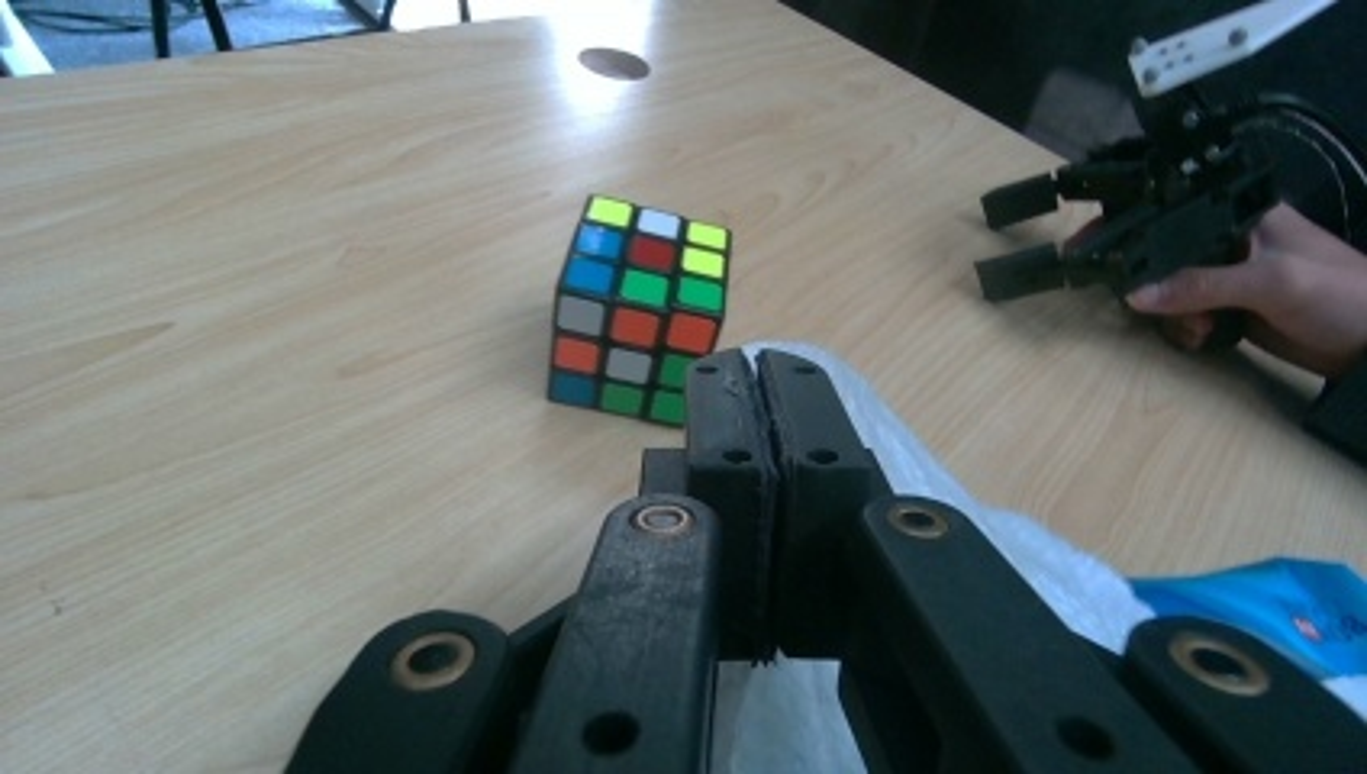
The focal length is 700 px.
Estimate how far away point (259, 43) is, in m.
1.532
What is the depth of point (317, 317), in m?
0.268
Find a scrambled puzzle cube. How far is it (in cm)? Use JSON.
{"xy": [643, 278], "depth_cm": 23.5}
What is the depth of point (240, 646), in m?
0.185
